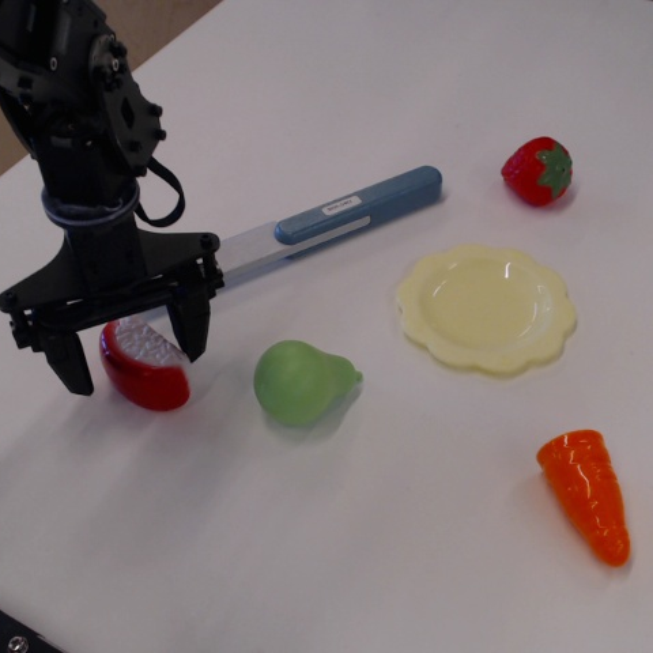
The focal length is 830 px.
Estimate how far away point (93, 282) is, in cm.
36.5
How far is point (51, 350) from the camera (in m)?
0.379
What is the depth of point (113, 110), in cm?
30.2
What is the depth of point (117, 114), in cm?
30.6
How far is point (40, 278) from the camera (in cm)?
37.6
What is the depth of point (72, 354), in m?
0.386
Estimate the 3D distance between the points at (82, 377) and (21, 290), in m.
0.054
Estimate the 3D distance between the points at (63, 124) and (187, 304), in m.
0.107
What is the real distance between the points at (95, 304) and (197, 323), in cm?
4.9
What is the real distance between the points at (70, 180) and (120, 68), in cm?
5.4
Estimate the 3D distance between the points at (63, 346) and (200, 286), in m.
0.069
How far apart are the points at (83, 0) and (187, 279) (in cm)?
15.0
